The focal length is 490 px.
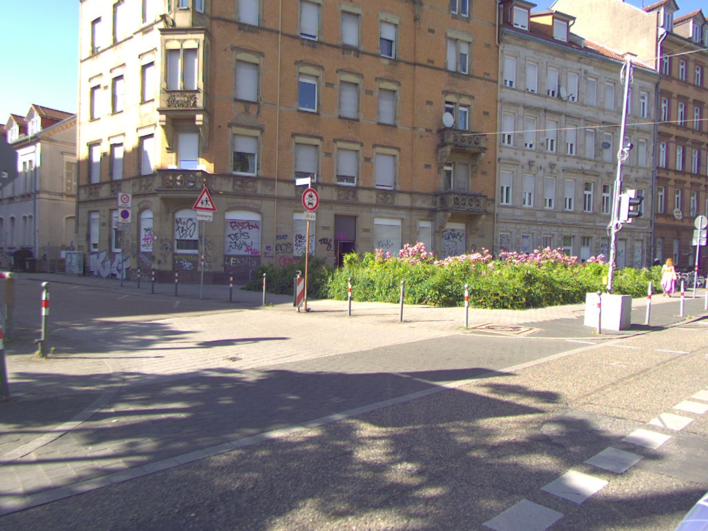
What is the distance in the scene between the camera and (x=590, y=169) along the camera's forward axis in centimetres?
3351

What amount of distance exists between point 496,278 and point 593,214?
22.3 meters

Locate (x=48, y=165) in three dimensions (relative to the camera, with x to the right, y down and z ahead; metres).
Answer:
(-19.51, -6.16, 29.96)

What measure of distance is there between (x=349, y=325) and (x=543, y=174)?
25160mm

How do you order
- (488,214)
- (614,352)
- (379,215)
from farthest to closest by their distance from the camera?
(488,214), (379,215), (614,352)

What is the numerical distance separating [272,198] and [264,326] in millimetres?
13847

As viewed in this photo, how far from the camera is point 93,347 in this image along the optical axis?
7.47 m

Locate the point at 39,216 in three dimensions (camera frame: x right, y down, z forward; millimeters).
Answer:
(-19835, -2973, 29645)

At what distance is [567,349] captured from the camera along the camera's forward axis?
860 centimetres

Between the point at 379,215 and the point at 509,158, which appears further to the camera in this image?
the point at 509,158

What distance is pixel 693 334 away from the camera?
10.9 metres

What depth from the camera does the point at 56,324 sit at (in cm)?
951

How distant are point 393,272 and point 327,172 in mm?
9736

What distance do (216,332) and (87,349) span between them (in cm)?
242

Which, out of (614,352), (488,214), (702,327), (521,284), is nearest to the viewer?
(614,352)

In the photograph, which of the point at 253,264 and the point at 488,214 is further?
the point at 488,214

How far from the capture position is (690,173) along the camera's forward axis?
1543 inches

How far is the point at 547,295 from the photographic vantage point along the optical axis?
642 inches

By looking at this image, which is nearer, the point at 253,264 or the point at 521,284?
the point at 521,284

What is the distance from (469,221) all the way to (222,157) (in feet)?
48.1

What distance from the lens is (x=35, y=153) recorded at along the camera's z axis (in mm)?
29706

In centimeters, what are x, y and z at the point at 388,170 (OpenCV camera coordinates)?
(184, -495, 2655)

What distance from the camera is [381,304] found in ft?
47.8
